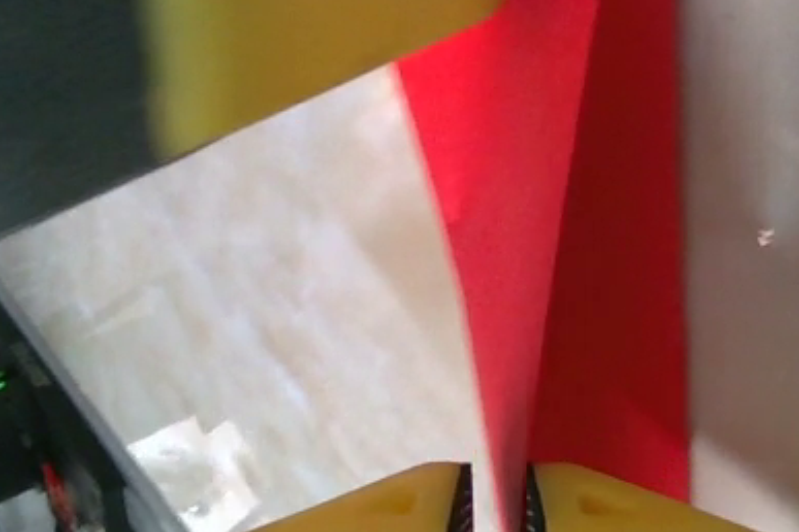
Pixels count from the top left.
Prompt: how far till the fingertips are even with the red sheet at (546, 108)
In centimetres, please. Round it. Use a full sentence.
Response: Ignoring sideways offset, the red sheet at (546, 108) is ahead of the fingertips along the gripper's axis by 3 cm.

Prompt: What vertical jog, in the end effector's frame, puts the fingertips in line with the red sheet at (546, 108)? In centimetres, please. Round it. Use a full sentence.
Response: The up/down move of the end effector in its own frame that lines it up with the red sheet at (546, 108) is 4 cm up.

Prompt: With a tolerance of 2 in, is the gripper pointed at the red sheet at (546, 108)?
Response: yes

